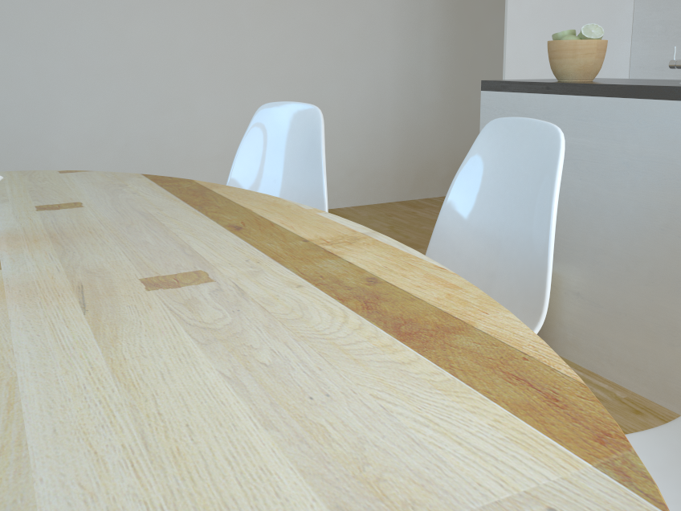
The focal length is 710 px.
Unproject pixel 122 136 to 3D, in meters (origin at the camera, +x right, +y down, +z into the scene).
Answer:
(-1.32, -0.72, 4.30)

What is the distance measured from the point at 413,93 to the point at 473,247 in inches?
146

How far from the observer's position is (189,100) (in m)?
4.43

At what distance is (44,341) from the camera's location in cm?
79

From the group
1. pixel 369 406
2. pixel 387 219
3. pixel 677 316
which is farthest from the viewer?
pixel 387 219

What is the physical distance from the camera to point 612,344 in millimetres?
2292

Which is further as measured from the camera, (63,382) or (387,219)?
(387,219)

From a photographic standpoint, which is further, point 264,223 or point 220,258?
point 264,223

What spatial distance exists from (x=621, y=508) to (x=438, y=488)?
12cm

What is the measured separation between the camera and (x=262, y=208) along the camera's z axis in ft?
4.81

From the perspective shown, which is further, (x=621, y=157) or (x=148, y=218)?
(x=621, y=157)

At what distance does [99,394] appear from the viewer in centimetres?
66

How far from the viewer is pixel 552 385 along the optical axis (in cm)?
66

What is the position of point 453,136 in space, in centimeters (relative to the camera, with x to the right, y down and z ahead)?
(87, -91, 539)

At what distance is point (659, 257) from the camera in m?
2.08

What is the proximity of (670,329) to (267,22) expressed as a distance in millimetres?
3327

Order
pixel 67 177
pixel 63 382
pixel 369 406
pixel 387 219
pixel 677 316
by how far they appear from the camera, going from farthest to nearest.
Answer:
pixel 387 219
pixel 677 316
pixel 67 177
pixel 63 382
pixel 369 406

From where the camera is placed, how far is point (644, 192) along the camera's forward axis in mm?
2089

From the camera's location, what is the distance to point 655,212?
2.06 metres

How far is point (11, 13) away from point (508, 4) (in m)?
2.72

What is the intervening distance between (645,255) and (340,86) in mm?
3123

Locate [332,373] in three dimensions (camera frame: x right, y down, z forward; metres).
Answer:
(-0.01, 0.11, 0.69)

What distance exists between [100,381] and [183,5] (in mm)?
4012
